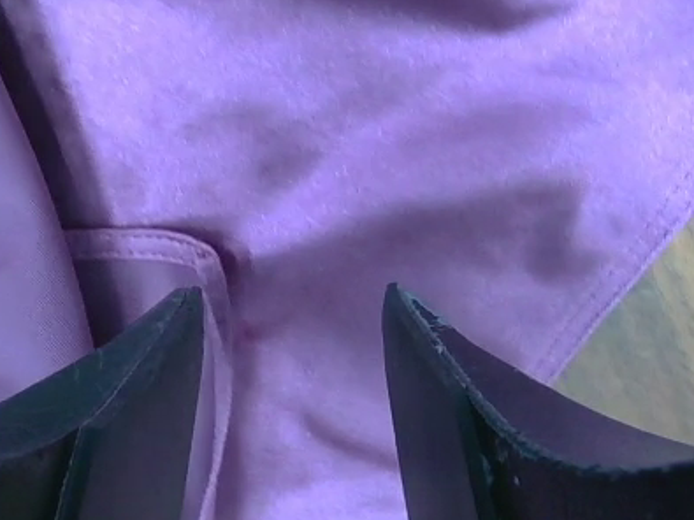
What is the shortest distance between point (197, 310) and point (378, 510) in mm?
92

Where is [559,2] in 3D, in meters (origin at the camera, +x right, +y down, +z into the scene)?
(0.045, -0.054, 0.145)

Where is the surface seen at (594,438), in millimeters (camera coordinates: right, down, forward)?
(25, 18, 72)

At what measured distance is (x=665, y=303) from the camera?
16.8 cm

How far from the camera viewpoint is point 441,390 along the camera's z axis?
0.092 m

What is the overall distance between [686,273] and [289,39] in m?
0.106

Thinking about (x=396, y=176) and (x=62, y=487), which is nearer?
(x=62, y=487)

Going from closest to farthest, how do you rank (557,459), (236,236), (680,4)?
(557,459) → (680,4) → (236,236)

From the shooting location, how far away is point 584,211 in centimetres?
16.1

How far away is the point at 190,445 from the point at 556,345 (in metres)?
0.093

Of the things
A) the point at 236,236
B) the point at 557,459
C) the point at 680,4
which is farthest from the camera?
the point at 236,236

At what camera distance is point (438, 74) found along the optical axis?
152 mm

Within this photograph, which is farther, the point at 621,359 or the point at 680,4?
the point at 621,359

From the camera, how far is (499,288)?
0.170 metres

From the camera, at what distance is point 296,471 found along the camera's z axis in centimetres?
19.4

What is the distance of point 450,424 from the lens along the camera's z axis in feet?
0.284

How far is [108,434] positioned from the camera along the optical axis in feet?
0.247

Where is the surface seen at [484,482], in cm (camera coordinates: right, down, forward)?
(1.4, 2.2, 7.2)

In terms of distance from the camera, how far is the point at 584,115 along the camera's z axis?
6.04 inches

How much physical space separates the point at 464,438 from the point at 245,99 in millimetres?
103

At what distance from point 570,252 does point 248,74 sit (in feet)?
0.280

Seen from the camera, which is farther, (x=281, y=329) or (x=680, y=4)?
(x=281, y=329)

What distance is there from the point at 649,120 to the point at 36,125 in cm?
14.2
